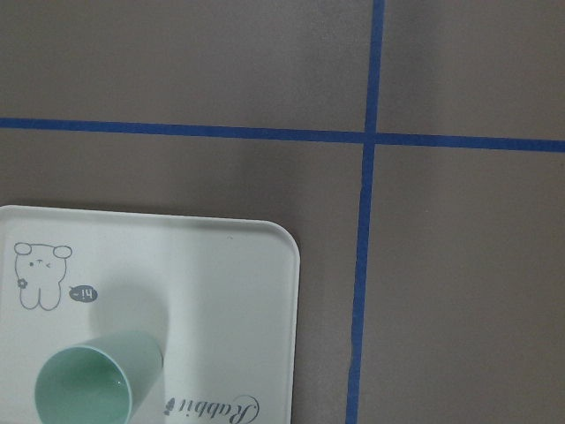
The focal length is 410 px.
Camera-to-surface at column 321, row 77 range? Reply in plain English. Depth: 14.6 in.
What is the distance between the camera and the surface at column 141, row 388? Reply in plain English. It's about 13.4 in away.
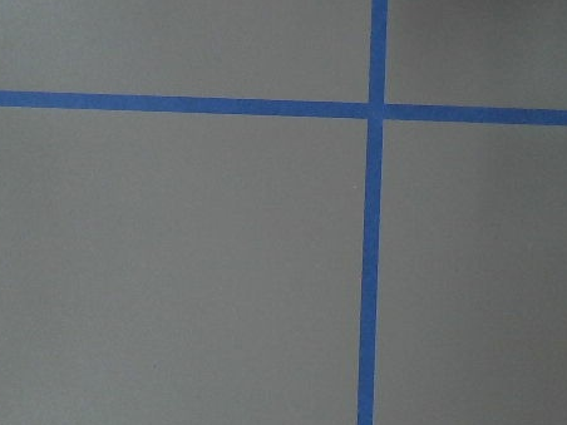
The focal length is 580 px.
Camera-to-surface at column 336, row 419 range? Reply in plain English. Depth: 14.4 in.
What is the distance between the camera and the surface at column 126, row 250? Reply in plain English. It's about 14.7 in away.
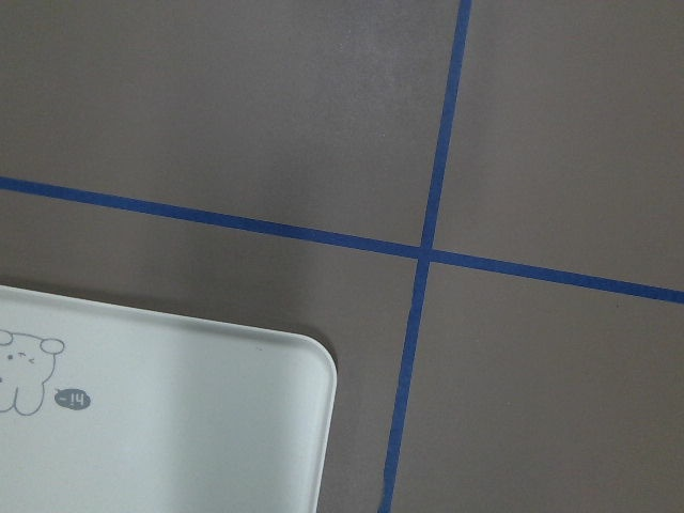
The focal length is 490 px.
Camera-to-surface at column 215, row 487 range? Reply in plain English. Depth: 15.4 in.
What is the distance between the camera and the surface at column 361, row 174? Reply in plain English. It's about 16.2 in away.
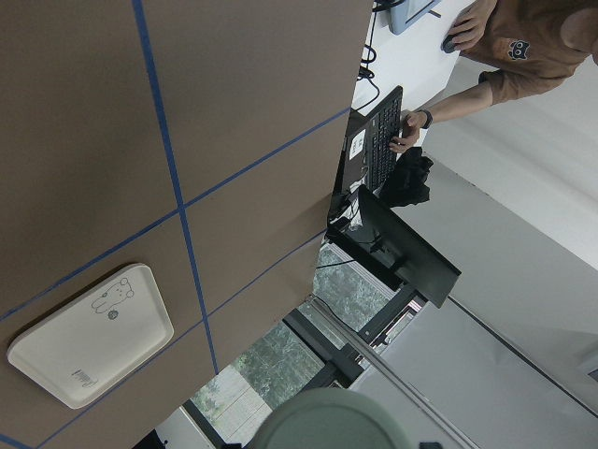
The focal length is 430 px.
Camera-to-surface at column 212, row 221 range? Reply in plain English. Depth: 29.6 in.
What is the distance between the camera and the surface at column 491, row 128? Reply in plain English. It's about 97.7 in away.
